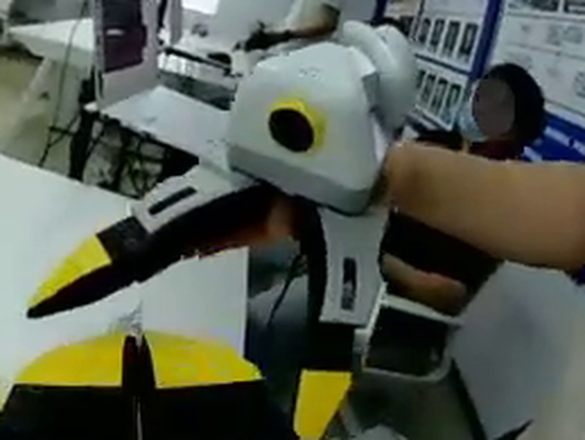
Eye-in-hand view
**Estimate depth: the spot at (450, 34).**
~278 centimetres

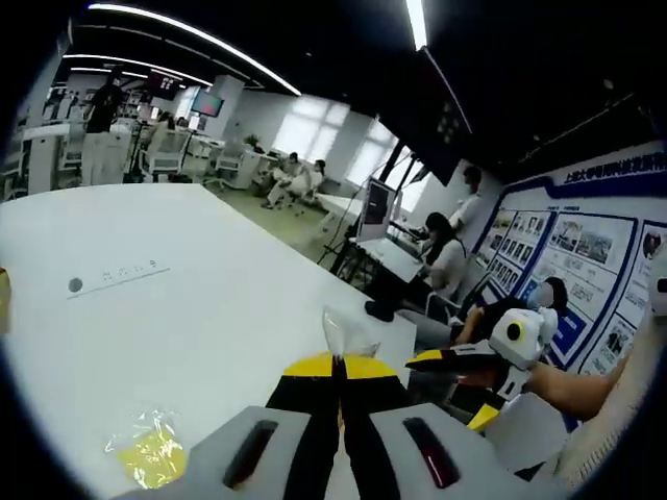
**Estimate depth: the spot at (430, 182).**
~423 centimetres

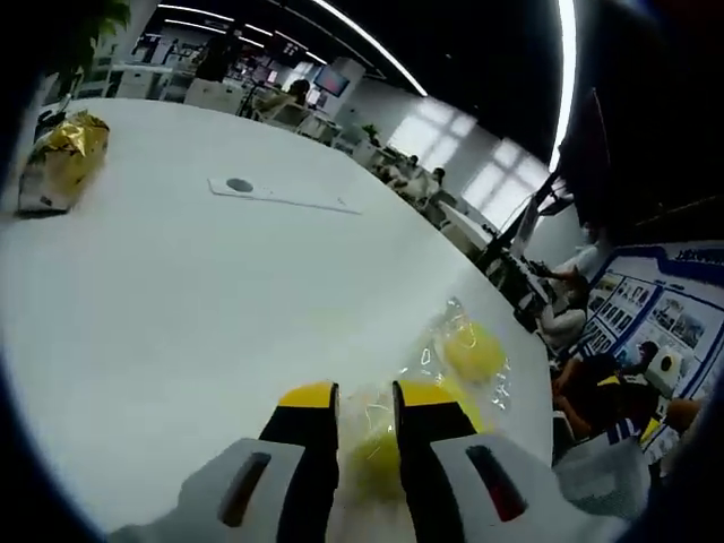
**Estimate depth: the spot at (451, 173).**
~460 centimetres

